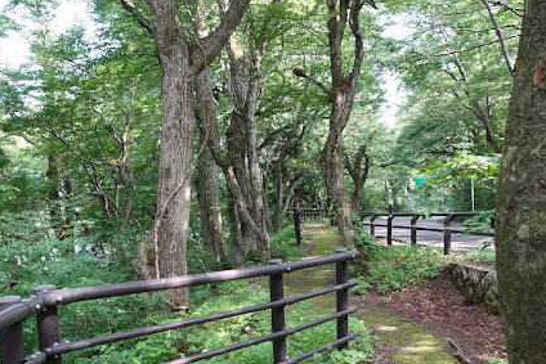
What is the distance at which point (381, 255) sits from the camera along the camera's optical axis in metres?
8.87

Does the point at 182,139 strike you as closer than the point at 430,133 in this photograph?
Yes

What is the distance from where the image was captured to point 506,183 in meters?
1.07

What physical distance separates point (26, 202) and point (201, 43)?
8.19m

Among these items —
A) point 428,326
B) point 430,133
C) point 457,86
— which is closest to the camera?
point 428,326

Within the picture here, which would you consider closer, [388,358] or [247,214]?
[388,358]

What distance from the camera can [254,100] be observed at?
36.9ft

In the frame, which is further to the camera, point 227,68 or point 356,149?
point 356,149

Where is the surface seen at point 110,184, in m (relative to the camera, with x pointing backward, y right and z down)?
(-14.75, -5.30, 0.11)

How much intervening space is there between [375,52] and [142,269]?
33.1ft

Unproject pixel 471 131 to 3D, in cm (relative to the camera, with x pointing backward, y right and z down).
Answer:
(-2110, 981, -247)

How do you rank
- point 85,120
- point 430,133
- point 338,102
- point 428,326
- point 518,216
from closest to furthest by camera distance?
point 518,216, point 428,326, point 338,102, point 85,120, point 430,133

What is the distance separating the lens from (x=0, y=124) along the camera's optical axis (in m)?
10.7

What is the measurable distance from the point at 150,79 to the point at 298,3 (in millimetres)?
4498

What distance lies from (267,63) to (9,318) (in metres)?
10.5

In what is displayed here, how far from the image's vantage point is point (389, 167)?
25.1 m

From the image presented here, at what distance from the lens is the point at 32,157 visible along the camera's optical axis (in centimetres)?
1705

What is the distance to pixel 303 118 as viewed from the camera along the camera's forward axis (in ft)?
56.1

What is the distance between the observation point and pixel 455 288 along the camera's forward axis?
21.6 ft

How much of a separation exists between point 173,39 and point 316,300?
451 centimetres

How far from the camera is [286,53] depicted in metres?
12.9

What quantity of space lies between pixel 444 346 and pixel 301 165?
58.0 ft

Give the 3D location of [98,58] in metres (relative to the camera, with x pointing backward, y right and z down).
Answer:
(-10.08, -3.81, -2.70)
